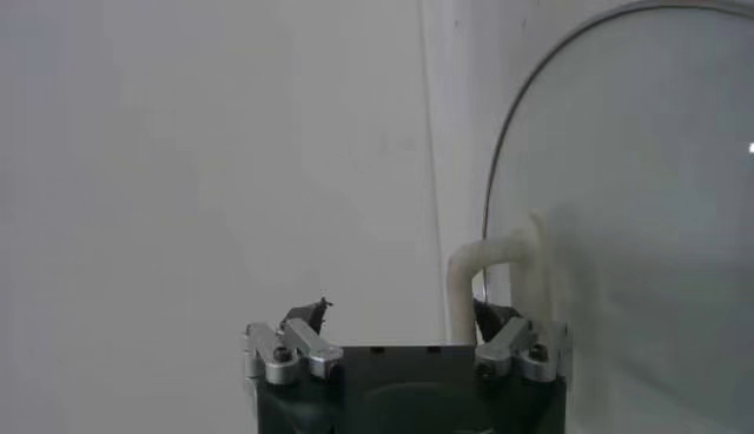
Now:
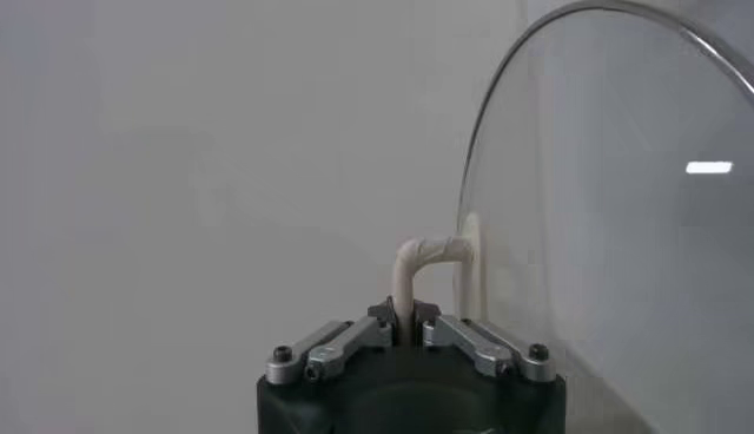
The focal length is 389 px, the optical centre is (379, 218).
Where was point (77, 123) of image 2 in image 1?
out of view
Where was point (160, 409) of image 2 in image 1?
out of view
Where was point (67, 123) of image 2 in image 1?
out of view
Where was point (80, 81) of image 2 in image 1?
out of view
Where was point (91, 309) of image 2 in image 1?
out of view
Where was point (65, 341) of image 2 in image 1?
out of view
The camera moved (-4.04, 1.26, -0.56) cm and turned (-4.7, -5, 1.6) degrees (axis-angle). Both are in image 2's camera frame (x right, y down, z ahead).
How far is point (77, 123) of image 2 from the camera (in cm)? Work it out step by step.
In image 1: out of view, so can't triangulate
Estimated depth ≈ 47.0 cm
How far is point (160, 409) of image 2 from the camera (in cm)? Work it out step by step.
In image 1: out of view, so can't triangulate
Estimated depth ≈ 48.5 cm
